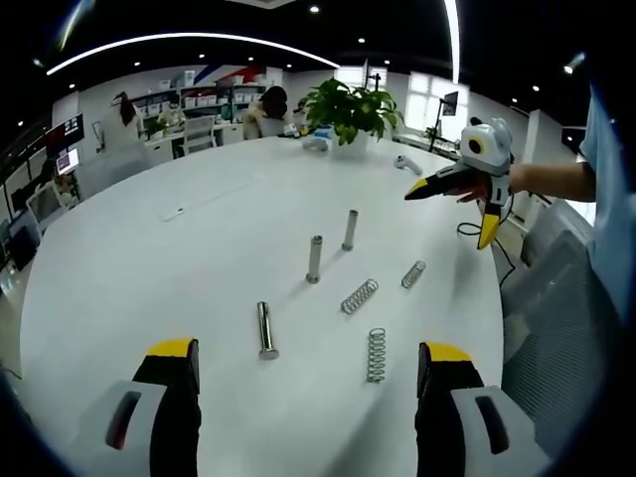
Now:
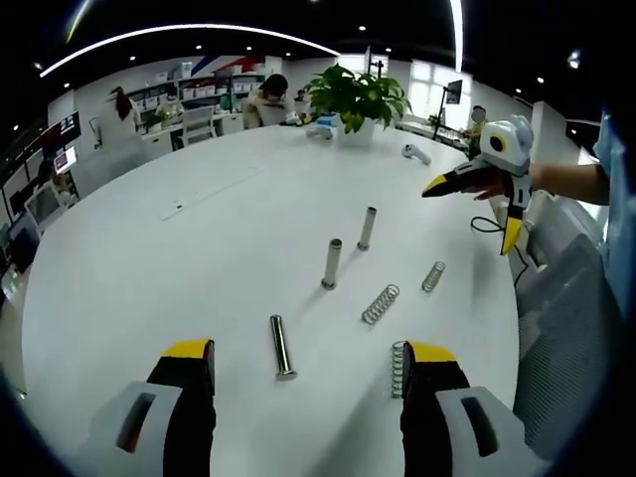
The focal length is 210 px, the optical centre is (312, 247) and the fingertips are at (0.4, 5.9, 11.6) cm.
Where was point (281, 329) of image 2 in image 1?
[267, 313]
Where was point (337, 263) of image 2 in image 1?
[319, 258]
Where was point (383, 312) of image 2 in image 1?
[361, 304]
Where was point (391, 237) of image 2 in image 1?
[375, 239]
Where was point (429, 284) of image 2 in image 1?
[409, 281]
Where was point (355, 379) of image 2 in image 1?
[333, 361]
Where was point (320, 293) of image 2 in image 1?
[304, 286]
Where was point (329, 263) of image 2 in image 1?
[312, 259]
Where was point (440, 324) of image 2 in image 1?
[419, 317]
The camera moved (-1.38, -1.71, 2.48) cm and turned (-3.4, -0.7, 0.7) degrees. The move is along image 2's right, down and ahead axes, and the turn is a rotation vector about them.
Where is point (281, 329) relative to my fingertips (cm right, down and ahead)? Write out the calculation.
Same point in image 1: (267, 313)
Lens distortion: small
Without the rotation = (267, 313) rotated by (3.4, 0.7, -0.7) degrees = (271, 300)
Disparity in y = 300 - 329 = -29 px
Pixels from centre = 300 - 247 = 53 px
Depth = (focal length * move down - pixels from centre * move ahead) / disparity = (210 * (-1.71) - 53 * 2.48) / (-29) = (-359.1 - 131.44) / (-29) = -490.54 / (-29) = 16.9 cm
Right of the camera: about -2.7 cm
Down from the camera: about 7.0 cm
Offset = (right, down, depth) - fingertips = (-2.7, 7.0, 16.9) - (0.4, 5.9, 11.6) = (-3.1, 1.1, 5.3) cm
Is that point where the fingertips would close? no
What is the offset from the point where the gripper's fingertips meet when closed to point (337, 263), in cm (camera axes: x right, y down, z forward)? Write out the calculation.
Same point in image 1: (319, 258)
Lens distortion: small
Without the rotation = (319, 258) rotated by (3.4, 0.7, -0.7) degrees = (322, 245)
Disparity in y = 245 - 263 = -18 px
Pixels from centre = 245 - 247 = -2 px
Depth = (focal length * move down - pixels from centre * move ahead) / disparity = (210 * (-1.71) - (-2) * 2.48) / (-18) = (-359.1 - (-4.96)) / (-18) = -354.14 / (-18) = 19.7 cm
Right of the camera = (x - centre x) * depth / focal length = (337 - 312) * 19.7 / 210 = 2.3 cm
Down from the camera = (y - centre y) * depth / focal length = (263 - 247) * 19.7 / 210 = 1.5 cm
Offset = (right, down, depth) - fingertips = (2.3, 1.5, 19.7) - (0.4, 5.9, 11.6) = (1.9, -4.4, 8.1) cm
Is that point where the fingertips would close? no
